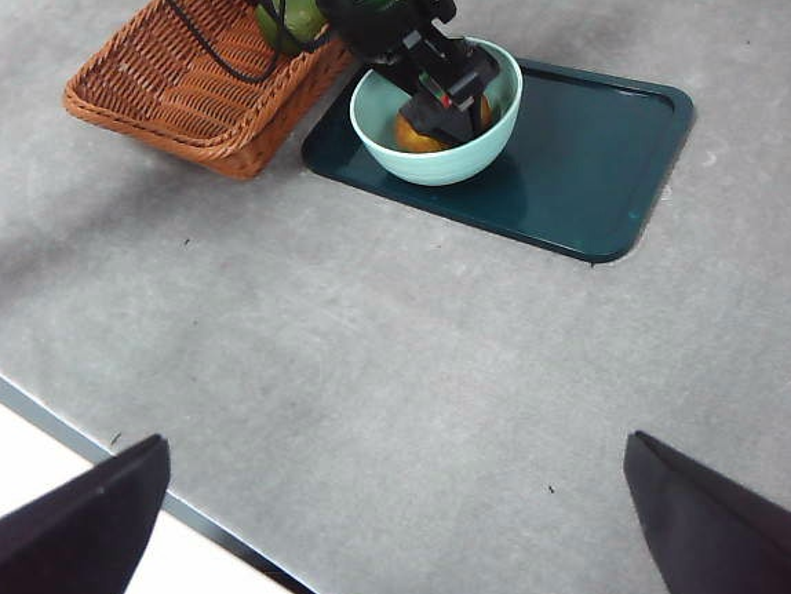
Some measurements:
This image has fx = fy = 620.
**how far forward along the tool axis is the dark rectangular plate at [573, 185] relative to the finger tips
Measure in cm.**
33.3

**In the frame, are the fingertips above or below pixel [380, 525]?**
above

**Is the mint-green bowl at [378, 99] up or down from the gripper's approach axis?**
up

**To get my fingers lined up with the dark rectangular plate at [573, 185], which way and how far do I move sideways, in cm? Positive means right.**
12.4

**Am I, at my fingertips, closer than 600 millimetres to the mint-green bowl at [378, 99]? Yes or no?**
yes

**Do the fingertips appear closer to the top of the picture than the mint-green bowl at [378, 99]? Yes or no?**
no

